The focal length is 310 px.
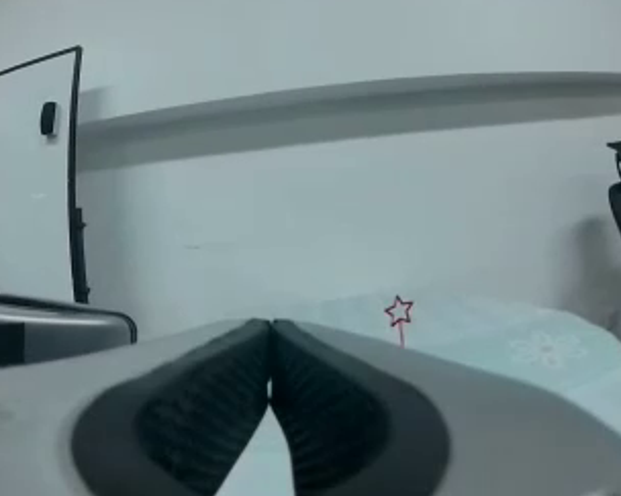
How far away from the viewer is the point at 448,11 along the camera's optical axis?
2.925 feet

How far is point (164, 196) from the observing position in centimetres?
107.7

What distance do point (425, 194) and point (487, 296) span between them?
1.563 feet

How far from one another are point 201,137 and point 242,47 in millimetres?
370

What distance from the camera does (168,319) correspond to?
1136 mm

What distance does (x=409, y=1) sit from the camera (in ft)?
2.896

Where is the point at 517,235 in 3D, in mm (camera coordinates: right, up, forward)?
(828, 14, 1154)

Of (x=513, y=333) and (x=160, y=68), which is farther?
(x=160, y=68)

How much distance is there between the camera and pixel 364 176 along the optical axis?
3.610 feet

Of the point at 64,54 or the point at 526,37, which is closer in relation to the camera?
the point at 64,54

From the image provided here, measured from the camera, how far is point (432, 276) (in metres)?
1.156

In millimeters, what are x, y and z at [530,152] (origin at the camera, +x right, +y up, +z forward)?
(922, 346, 1119)

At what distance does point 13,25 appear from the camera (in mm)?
806

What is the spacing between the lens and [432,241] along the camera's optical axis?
114.0cm

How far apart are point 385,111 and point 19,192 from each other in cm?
135.2

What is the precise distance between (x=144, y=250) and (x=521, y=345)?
119.7cm

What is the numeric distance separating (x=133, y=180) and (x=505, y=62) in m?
1.498

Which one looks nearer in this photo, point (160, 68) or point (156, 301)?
point (160, 68)

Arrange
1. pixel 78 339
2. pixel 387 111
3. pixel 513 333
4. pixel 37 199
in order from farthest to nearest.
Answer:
1. pixel 387 111
2. pixel 37 199
3. pixel 513 333
4. pixel 78 339

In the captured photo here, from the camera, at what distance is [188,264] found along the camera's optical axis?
111.2 centimetres

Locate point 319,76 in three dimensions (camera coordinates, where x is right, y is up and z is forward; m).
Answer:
(0.041, 0.553, 0.902)

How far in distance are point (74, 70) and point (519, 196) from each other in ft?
5.666

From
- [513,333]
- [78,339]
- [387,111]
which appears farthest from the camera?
[387,111]
